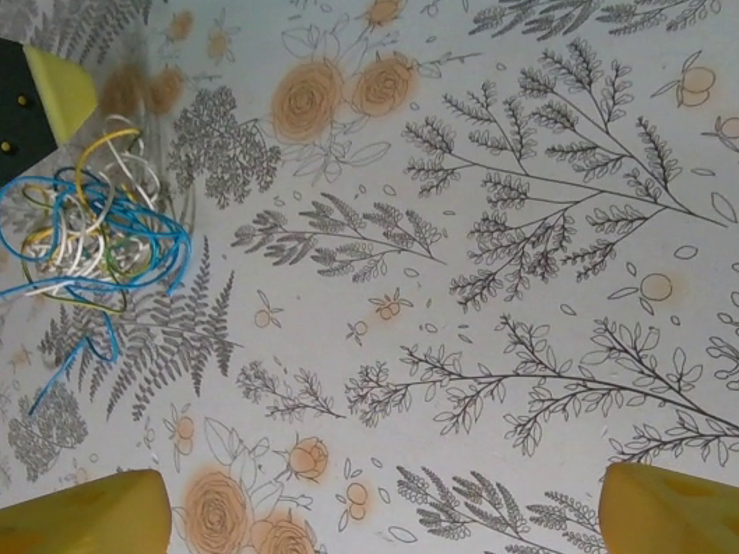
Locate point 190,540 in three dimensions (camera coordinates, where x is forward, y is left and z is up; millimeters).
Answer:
(244, 81, -120)

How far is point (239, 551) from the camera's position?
230mm

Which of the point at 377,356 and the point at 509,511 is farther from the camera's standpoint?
the point at 377,356

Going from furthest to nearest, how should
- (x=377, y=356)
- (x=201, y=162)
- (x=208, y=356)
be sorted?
(x=201, y=162), (x=208, y=356), (x=377, y=356)

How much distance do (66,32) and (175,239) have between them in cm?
21.8

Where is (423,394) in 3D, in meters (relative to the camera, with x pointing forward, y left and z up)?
(0.202, -0.020, -0.044)

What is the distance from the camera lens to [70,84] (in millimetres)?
209

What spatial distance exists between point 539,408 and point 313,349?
0.314 ft

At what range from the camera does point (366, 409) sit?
21.3cm

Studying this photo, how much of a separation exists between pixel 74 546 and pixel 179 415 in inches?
8.05

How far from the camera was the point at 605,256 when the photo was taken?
0.589 ft

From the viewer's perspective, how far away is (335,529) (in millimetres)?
210

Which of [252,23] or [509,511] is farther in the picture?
[252,23]

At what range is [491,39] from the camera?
216 mm

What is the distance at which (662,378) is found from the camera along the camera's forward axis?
164 mm

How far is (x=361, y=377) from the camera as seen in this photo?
0.711 feet

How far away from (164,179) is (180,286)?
6.5cm

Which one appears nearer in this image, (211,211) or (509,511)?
(509,511)

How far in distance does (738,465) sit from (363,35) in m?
0.218

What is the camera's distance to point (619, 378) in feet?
0.559

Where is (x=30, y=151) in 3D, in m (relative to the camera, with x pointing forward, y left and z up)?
(0.196, 0.121, 0.045)

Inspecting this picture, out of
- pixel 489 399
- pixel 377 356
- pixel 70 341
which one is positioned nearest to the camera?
pixel 489 399
